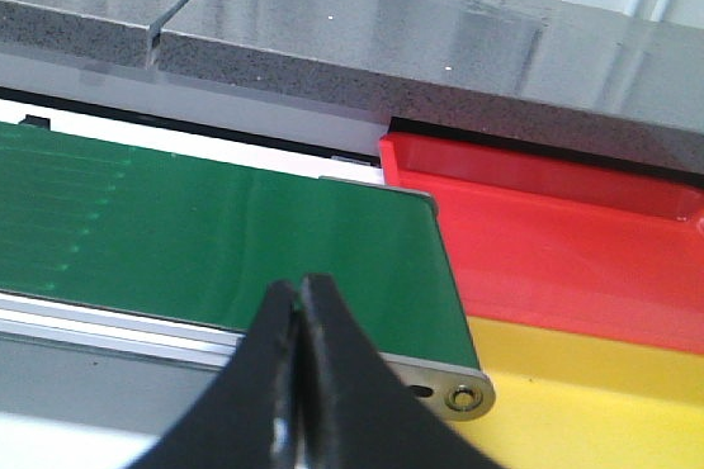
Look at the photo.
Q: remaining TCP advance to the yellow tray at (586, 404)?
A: approximately 17.5 cm
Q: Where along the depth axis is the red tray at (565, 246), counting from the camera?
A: approximately 49.7 cm
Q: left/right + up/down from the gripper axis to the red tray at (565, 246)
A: right: 21.4 cm / down: 17.0 cm
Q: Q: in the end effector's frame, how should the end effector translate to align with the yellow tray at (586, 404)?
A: right: 15.9 cm / down: 17.8 cm
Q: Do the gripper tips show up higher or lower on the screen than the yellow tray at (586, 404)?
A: higher
